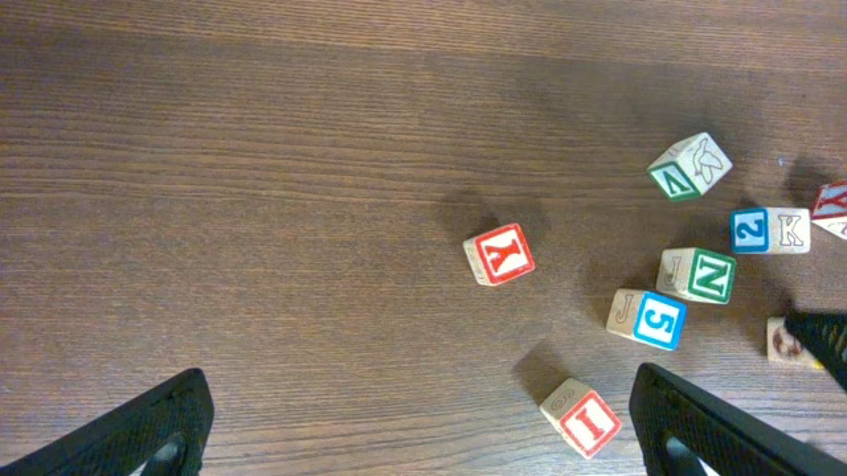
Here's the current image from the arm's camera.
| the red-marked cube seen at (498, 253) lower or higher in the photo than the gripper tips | higher |
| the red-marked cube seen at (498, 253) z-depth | 25cm |
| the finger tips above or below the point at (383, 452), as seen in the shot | above |
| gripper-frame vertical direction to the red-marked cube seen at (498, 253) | down |
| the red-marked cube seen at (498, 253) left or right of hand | right |
